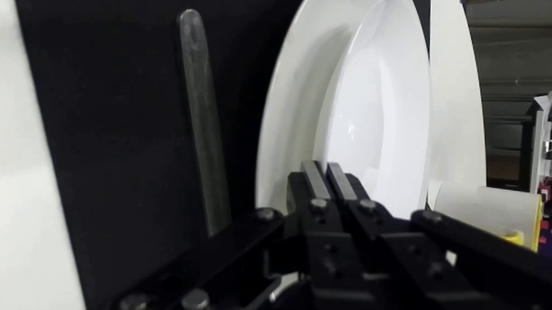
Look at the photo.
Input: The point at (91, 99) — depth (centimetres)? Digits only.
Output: 12.1
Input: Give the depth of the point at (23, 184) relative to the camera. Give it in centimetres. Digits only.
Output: 10.9
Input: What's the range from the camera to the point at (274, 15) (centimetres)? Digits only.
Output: 19.1
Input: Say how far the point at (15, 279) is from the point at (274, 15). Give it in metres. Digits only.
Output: 0.157
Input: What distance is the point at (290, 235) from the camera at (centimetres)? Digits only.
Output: 11.8
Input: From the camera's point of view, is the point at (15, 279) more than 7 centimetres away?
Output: Yep.
